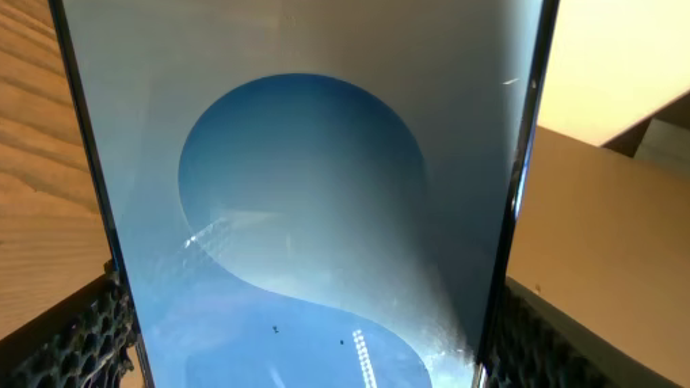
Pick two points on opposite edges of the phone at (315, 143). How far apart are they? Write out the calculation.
Actual size ≈ 7.5 cm
Endpoints: (86, 143), (530, 143)
Size in the image = 530 − 86 = 444 px
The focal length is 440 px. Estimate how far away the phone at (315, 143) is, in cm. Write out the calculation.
Depth = focal length × actual size / size in the image = 440 × 7.5 / 444 = 7.4 cm
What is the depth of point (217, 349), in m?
0.093
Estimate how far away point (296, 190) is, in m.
0.077
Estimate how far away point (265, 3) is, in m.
0.067
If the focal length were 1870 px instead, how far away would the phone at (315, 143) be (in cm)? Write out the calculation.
Depth = focal length × actual size / size in the image = 1870 × 7.5 / 444 = 31.6 cm
